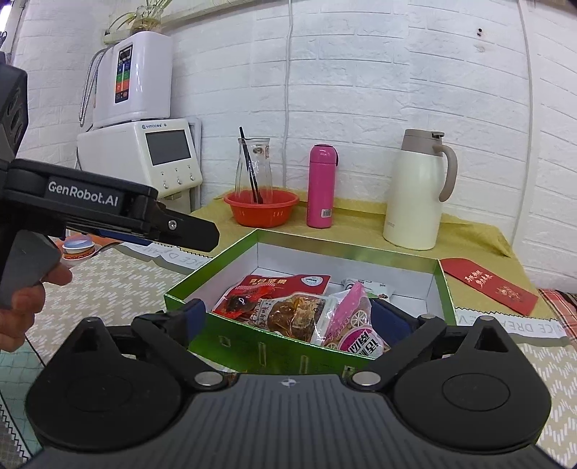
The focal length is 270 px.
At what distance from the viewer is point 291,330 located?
241 millimetres

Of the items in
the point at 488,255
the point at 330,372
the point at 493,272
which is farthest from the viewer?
the point at 488,255

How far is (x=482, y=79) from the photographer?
0.456 meters

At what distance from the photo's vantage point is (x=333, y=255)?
1.268ft

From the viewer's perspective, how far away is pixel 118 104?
0.617 m

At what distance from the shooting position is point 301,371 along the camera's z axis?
0.668 ft

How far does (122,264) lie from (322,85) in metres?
0.624

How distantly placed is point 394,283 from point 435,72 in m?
0.533

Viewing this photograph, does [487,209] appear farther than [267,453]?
Yes

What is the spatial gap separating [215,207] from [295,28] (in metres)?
0.573

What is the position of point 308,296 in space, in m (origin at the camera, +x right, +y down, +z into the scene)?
(0.019, 0.064, 0.273)

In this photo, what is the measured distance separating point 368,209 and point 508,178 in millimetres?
402

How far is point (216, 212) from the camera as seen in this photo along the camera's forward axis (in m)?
0.733

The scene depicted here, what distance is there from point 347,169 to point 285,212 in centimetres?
20.0

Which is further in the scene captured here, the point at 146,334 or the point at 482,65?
the point at 482,65

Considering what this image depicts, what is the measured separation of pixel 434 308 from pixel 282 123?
1.961 ft

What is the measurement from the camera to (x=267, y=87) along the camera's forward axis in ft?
2.217

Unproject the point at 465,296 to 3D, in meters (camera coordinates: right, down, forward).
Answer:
(0.290, 0.101, 0.366)

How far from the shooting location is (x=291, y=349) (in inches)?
7.79

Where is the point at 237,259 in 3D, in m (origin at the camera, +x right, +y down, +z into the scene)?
(-0.073, 0.034, 0.374)

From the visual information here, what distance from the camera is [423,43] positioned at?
48.4 centimetres

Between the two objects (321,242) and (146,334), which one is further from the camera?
(321,242)

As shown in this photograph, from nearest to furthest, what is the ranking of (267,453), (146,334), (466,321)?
1. (267,453)
2. (146,334)
3. (466,321)
